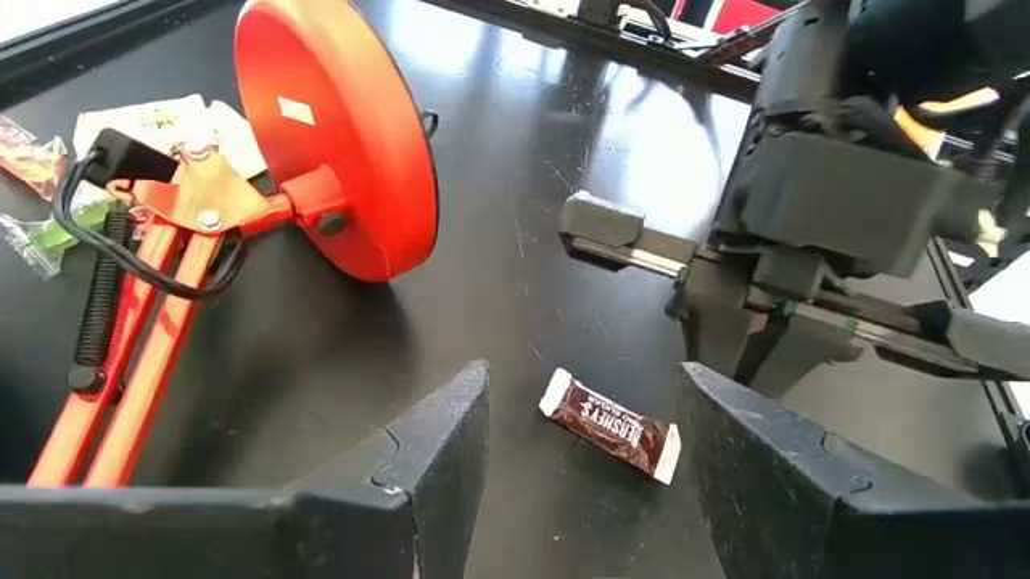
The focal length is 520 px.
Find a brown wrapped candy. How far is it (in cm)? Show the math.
Position in the image: (609, 422)
Edges: (544, 392), (678, 458)
Size in the image = sqrt((678 - 544)^2 + (458 - 392)^2) = 149 px
True size: about 7.8 cm
Distance from the camera = focal length * true size / size in the image = 520 * 7.8 / 149 = 27.2 cm
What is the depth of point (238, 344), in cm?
26.9
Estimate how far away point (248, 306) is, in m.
0.285
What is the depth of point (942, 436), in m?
0.322
